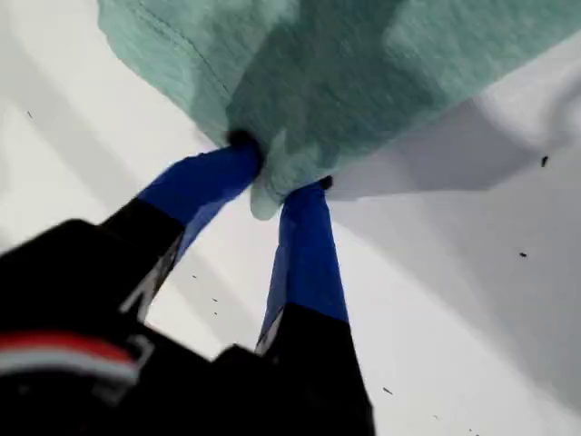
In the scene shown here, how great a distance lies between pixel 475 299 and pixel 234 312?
13.4 cm

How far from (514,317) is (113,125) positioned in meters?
0.178

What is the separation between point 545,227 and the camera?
127 mm

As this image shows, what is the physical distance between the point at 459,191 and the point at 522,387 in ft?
0.288

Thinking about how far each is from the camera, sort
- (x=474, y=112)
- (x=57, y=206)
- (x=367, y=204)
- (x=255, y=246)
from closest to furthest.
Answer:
(x=474, y=112) → (x=367, y=204) → (x=255, y=246) → (x=57, y=206)

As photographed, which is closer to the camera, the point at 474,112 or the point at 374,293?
the point at 474,112

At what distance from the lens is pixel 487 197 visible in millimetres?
130

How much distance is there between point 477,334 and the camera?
16.3cm

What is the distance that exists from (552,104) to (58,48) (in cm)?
18.4

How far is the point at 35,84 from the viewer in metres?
0.209

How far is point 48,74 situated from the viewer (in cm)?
20.0

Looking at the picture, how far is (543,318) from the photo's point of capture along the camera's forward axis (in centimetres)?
14.5

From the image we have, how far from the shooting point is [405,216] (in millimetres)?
148

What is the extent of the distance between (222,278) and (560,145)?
165mm

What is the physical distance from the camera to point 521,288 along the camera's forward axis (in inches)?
5.62

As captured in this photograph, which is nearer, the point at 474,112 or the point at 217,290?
the point at 474,112

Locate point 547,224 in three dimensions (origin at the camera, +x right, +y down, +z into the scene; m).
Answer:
(0.073, 0.002, 0.126)

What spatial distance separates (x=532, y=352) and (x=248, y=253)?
0.120 meters

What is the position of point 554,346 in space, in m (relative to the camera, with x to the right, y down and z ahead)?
(0.089, 0.043, 0.150)

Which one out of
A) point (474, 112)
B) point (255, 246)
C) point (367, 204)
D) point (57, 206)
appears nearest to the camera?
point (474, 112)

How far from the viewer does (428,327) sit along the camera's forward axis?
174 millimetres

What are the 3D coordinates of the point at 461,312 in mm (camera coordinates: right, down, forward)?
(63, 34, 161)

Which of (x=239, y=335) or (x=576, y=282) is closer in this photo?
(x=576, y=282)
